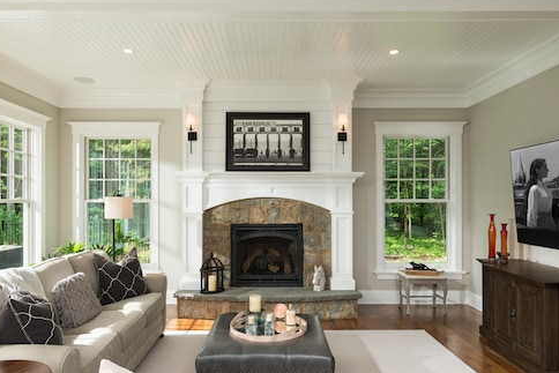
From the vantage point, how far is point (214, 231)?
5.21m

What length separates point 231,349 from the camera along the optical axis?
8.92ft

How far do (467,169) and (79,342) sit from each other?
5171mm

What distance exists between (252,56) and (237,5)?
141 centimetres

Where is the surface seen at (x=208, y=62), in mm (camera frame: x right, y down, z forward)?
(-806, -1387, 4491)

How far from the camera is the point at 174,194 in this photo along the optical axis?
5.49 m

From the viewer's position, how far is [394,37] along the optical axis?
150 inches

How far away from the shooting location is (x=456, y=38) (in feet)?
12.6

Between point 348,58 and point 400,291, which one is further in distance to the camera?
point 400,291

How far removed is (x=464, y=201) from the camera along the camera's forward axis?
559 cm

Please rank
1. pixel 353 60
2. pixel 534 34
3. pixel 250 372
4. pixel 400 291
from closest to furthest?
pixel 250 372
pixel 534 34
pixel 353 60
pixel 400 291

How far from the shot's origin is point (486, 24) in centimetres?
356

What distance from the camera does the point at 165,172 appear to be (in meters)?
5.52

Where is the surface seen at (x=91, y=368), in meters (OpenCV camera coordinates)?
(-1.15, 1.12, 2.33)

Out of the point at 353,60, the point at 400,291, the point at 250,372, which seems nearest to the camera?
the point at 250,372

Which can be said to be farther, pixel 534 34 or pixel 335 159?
pixel 335 159

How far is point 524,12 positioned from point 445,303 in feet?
11.3

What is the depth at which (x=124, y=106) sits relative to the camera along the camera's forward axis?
5.55 metres

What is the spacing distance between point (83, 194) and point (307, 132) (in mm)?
3272

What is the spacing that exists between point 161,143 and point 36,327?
11.7 feet

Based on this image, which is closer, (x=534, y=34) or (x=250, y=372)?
(x=250, y=372)

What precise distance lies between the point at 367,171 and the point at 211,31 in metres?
2.93

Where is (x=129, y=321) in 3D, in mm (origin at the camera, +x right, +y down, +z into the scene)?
(-1206, 1089, 3088)
